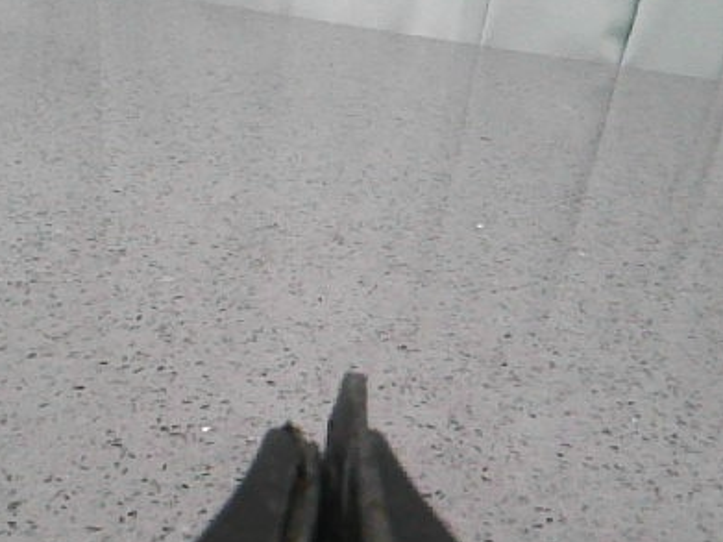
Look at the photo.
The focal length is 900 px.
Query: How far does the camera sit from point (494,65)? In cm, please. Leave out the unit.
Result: 69.0
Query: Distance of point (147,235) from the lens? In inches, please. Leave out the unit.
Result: 13.5
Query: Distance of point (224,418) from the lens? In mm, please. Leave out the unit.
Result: 247
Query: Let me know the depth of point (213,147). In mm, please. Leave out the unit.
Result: 444
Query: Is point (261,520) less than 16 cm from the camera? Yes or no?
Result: yes
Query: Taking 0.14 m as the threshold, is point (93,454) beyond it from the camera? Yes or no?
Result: yes
